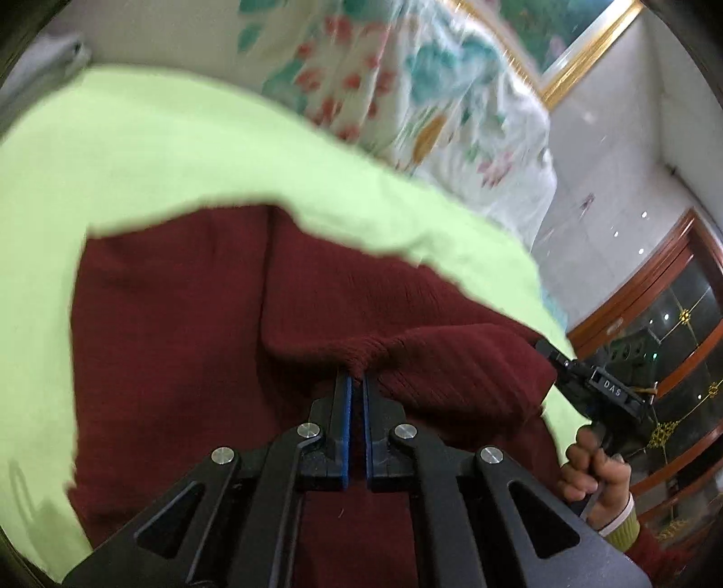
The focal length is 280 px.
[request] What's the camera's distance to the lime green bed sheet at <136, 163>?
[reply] Approx. 16.5 cm.
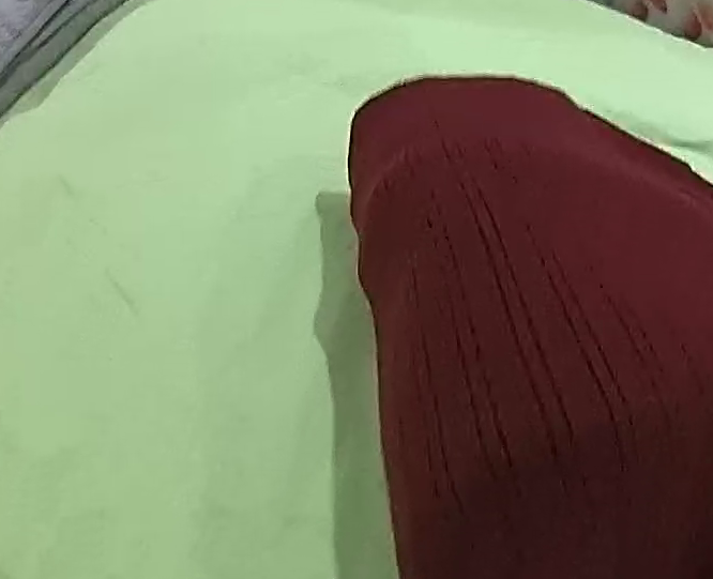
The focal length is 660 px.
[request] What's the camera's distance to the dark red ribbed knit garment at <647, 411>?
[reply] Approx. 12.9 cm.
